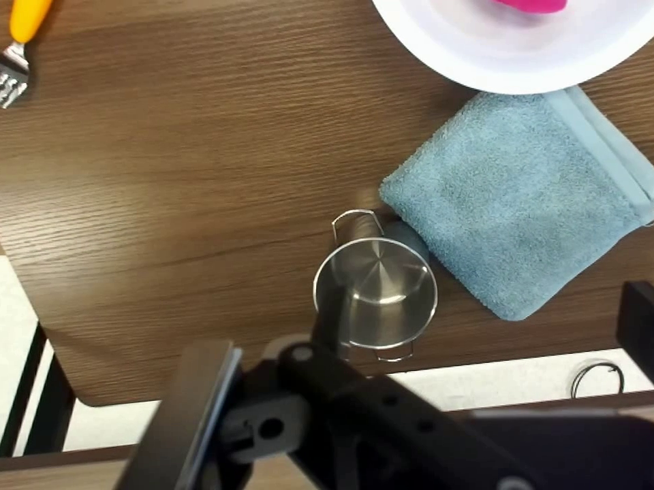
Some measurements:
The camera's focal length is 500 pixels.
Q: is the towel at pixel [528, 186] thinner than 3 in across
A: No.
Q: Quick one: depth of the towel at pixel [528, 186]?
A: Around 405 mm.
